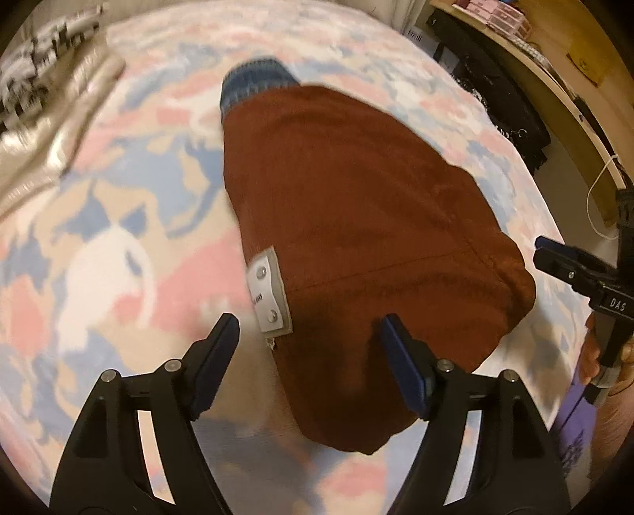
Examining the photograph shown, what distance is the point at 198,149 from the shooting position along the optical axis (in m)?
0.248

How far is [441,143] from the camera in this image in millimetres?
363

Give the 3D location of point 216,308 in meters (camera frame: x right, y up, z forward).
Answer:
(-0.081, -0.046, 0.188)

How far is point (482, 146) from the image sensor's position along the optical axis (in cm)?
41.3

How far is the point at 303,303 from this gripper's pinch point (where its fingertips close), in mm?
14

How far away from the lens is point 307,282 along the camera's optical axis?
144 mm

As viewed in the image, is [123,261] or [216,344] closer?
[216,344]

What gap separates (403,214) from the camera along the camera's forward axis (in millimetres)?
174

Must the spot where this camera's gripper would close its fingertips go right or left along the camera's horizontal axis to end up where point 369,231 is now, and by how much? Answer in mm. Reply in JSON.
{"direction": "right", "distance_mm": 37}

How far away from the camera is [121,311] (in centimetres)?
16.3

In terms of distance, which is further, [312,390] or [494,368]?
[494,368]

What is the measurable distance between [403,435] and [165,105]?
19.83 inches

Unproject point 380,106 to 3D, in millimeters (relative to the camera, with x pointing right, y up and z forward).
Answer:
(115, 254, 361)

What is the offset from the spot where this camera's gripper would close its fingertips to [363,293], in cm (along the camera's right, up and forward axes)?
(3.0, 1.0, 1.2)

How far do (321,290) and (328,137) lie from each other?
0.122 m

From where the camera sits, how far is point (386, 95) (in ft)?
1.266

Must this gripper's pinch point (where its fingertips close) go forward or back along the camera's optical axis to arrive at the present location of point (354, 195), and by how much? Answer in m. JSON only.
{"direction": "forward", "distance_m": 0.037}

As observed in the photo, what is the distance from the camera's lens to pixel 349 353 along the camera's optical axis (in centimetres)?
13.1

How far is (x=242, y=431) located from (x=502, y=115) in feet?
4.382

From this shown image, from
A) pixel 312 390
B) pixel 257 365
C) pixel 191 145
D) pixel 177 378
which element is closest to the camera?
pixel 177 378

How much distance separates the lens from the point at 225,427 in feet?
0.485

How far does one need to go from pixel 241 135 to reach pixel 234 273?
4.82 inches

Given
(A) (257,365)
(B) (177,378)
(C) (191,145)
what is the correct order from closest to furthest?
1. (B) (177,378)
2. (A) (257,365)
3. (C) (191,145)

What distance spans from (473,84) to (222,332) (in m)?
1.373

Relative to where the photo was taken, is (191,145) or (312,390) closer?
(312,390)

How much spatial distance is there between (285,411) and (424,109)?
545 mm

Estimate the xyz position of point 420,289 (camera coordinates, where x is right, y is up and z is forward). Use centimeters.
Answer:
(7.1, -2.4, 15.3)
